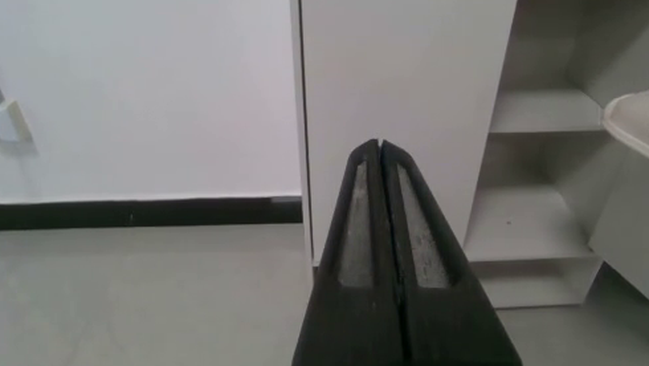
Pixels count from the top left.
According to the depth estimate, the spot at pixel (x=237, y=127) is 80 centimetres from the camera.
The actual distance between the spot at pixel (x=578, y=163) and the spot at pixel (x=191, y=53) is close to 67 centimetres.
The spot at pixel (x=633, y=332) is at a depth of 73 centimetres.
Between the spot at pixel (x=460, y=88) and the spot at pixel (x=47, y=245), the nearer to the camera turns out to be the spot at pixel (x=460, y=88).
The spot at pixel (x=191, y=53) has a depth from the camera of 72 centimetres.
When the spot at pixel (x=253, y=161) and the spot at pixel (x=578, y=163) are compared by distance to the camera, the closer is the spot at pixel (x=578, y=163).
